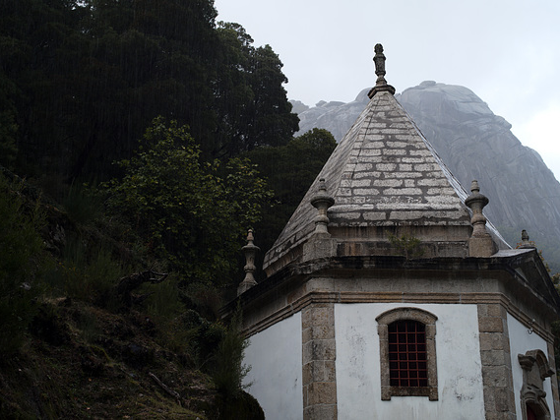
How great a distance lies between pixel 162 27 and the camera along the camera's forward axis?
24541 millimetres

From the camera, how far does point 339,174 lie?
13.7m

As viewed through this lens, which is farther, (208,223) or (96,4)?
(96,4)

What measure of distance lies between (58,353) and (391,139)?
9375mm

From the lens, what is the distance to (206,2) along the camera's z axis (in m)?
25.8

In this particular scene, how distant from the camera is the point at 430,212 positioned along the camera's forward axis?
1231 centimetres

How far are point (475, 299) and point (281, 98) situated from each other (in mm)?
22795

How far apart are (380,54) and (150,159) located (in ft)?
24.7

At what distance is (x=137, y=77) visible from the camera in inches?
912

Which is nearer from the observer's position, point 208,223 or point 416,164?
point 416,164

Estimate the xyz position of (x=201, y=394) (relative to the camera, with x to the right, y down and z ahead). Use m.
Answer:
(-1.10, 2.58, 8.47)

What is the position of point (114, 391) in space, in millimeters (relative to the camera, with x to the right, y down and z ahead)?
(-1960, 2160, 7224)

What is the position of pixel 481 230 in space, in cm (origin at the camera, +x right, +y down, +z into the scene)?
(397, 41, 1181)

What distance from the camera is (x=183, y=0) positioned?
82.4 ft

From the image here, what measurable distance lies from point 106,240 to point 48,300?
4.88 meters

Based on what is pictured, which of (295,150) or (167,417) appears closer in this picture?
(167,417)

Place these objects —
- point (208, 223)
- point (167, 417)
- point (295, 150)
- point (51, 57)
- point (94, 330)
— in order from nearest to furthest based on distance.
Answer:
point (167, 417) → point (94, 330) → point (208, 223) → point (51, 57) → point (295, 150)

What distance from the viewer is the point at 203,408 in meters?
8.17

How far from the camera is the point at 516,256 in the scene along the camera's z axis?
37.6 ft

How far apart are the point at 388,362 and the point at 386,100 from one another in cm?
748

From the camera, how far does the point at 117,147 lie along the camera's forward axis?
22524 millimetres

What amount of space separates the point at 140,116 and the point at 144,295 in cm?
1371

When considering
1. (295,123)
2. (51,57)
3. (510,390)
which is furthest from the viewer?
(295,123)
